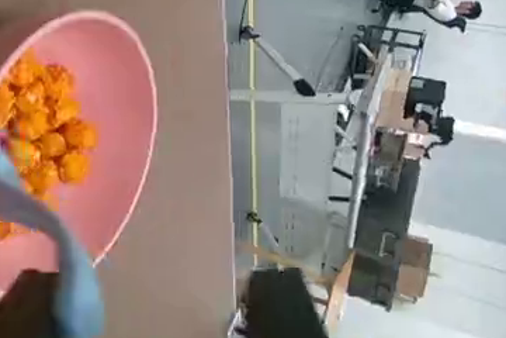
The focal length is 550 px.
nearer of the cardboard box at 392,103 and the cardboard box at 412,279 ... the cardboard box at 392,103
